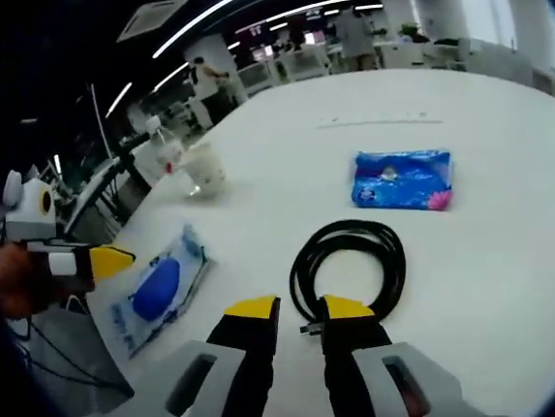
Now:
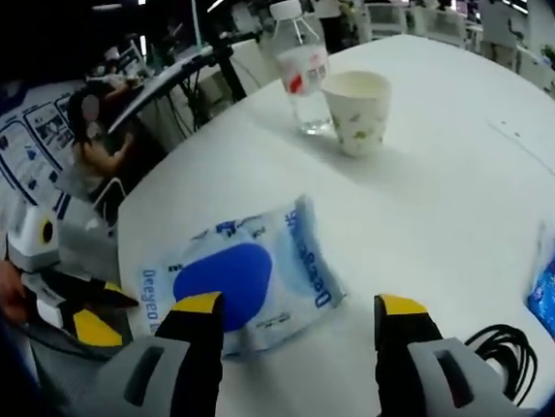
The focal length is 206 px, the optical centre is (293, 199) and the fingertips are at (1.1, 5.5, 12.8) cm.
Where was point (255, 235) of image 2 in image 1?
[168, 255]
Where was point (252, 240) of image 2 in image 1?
[167, 258]
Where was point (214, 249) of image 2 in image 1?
[149, 274]
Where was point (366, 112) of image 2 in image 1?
[200, 166]
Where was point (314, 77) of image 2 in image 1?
[177, 159]
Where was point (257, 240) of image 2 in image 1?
[169, 256]
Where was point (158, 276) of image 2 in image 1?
[122, 306]
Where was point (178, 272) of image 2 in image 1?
[134, 297]
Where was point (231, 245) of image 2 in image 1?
[157, 267]
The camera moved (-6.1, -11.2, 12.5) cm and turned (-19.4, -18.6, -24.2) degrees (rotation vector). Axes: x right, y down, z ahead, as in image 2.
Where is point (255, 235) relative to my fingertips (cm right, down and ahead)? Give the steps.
Same point in image 1: (168, 255)
Lens distortion: large, but it mostly cancels out here
Without the rotation = (168, 255) rotated by (19.4, 18.6, 24.2) degrees = (249, 147)
Shift in y = 147 - 235 = -88 px
Pixels from centre = 147 - 199 = -52 px
Depth = (focal length * move down - pixels from centre * move ahead) / shift = (206 * (-11.2) - (-52) * 12.5) / (-88) = (-2307.2 - (-650)) / (-88) = -1657.2 / (-88) = 18.8 cm
Right of the camera = (x - centre x) * depth / focal length = (255 - 293) * 18.8 / 206 = -3.5 cm
Down from the camera = (y - centre y) * depth / focal length = (235 - 199) * 18.8 / 206 = 3.3 cm
Offset = (right, down, depth) - fingertips = (-3.5, 3.3, 18.8) - (1.1, 5.5, 12.8) = (-4.6, -2.2, 6.0) cm
Would closing now pinch that exact spot? no
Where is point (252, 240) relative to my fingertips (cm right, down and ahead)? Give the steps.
Same point in image 1: (167, 258)
Lens distortion: large, but it mostly cancels out here
Without the rotation = (167, 258) rotated by (19.4, 18.6, 24.2) degrees = (248, 149)
Shift in y = 149 - 240 = -91 px
Pixels from centre = 149 - 199 = -50 px
Depth = (focal length * move down - pixels from centre * move ahead) / shift = (206 * (-11.2) - (-50) * 12.5) / (-91) = (-2307.2 - (-625)) / (-91) = -1682.2 / (-91) = 18.5 cm
Right of the camera ≈ -3.8 cm
Down from the camera ≈ 3.8 cm
Offset = (right, down, depth) - fingertips = (-3.8, 3.8, 18.5) - (1.1, 5.5, 12.8) = (-4.9, -1.7, 5.7) cm
Would closing now pinch that exact spot? no
